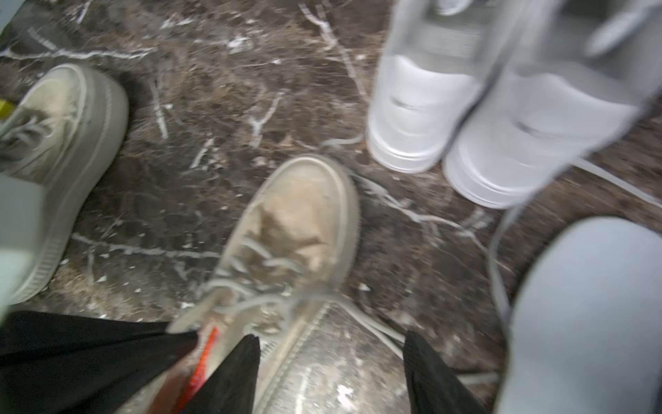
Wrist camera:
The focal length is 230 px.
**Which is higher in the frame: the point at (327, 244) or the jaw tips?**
the point at (327, 244)

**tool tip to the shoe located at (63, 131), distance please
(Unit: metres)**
0.32 metres

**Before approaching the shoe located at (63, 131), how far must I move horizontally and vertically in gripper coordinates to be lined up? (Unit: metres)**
left 0.27 metres, up 0.05 metres

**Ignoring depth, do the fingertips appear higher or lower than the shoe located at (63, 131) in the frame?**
lower

